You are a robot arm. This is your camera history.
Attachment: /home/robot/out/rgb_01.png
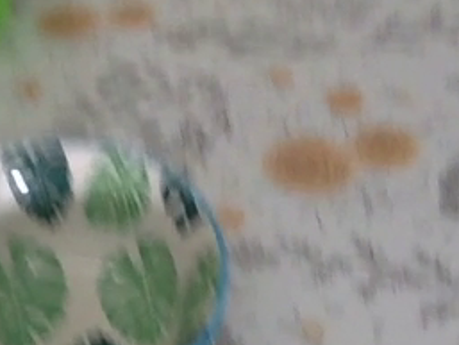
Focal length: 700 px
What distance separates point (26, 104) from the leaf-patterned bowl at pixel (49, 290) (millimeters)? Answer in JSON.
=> {"estimate_mm": 134}
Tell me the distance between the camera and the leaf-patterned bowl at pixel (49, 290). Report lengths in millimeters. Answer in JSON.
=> {"estimate_mm": 274}
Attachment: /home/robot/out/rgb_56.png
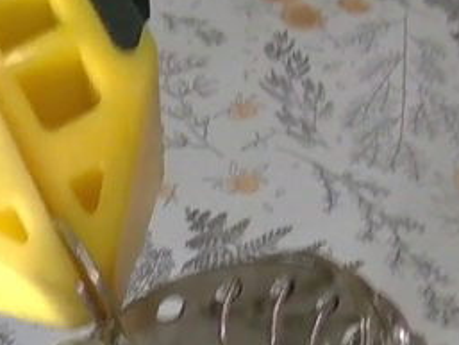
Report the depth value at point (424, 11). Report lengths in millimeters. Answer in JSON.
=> {"estimate_mm": 500}
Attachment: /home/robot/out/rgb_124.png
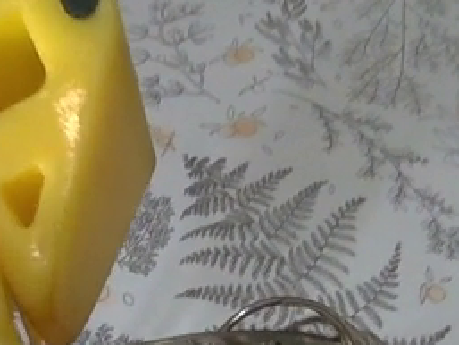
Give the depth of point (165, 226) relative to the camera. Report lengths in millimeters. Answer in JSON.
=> {"estimate_mm": 333}
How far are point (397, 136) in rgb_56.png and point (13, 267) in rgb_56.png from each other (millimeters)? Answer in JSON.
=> {"estimate_mm": 347}
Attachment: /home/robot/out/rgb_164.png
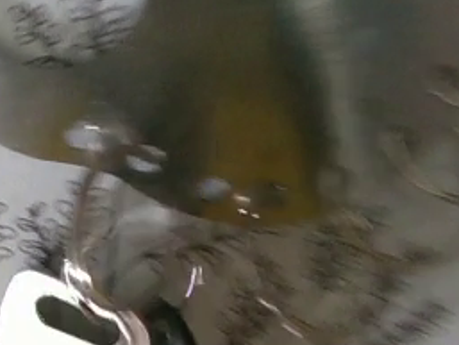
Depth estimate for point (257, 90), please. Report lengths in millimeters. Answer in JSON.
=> {"estimate_mm": 100}
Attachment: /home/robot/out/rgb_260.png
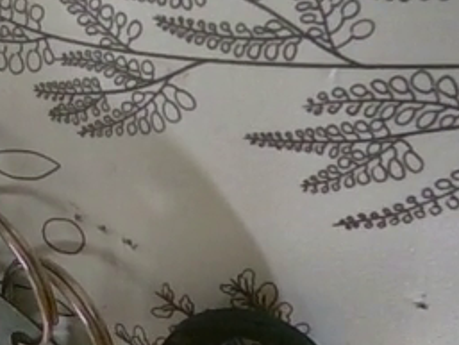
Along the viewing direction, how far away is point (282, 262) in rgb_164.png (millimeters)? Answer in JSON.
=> {"estimate_mm": 109}
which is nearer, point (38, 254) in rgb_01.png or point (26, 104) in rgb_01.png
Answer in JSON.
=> {"estimate": "point (38, 254) in rgb_01.png"}
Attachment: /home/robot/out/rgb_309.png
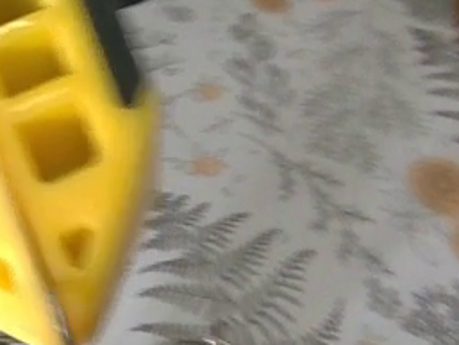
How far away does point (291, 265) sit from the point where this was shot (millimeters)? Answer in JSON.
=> {"estimate_mm": 353}
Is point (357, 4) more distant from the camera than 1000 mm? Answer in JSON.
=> {"estimate": false}
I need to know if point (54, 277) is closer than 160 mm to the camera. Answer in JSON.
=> {"estimate": true}
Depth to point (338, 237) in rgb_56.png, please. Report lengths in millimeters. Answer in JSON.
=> {"estimate_mm": 359}
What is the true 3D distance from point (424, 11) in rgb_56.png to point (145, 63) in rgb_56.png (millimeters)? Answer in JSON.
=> {"estimate_mm": 431}
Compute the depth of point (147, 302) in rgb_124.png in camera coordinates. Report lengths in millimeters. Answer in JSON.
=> {"estimate_mm": 305}
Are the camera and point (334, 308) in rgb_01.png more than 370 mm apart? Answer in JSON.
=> {"estimate": false}
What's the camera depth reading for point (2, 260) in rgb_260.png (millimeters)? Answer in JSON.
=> {"estimate_mm": 96}
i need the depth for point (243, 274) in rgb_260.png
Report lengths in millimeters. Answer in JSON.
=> {"estimate_mm": 87}
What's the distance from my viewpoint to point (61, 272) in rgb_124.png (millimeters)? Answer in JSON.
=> {"estimate_mm": 74}
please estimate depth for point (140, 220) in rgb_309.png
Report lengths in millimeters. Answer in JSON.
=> {"estimate_mm": 110}
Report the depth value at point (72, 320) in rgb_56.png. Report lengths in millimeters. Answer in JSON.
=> {"estimate_mm": 95}
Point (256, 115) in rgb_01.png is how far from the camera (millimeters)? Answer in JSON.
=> {"estimate_mm": 374}
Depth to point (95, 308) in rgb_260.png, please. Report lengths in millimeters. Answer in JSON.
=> {"estimate_mm": 95}
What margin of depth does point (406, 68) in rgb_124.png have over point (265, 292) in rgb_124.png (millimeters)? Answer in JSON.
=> {"estimate_mm": 94}
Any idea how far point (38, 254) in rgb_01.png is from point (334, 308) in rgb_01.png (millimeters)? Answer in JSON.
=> {"estimate_mm": 123}
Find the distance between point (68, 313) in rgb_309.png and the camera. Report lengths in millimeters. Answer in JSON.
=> {"estimate_mm": 99}
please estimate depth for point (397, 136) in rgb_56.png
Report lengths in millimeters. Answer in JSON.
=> {"estimate_mm": 413}
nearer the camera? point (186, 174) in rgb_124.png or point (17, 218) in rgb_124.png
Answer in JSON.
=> {"estimate": "point (17, 218) in rgb_124.png"}
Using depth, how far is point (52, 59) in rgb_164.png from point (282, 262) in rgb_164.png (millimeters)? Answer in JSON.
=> {"estimate_mm": 46}
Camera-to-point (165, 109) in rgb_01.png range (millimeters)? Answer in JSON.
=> {"estimate_mm": 373}
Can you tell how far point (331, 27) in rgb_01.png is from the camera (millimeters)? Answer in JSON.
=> {"estimate_mm": 434}
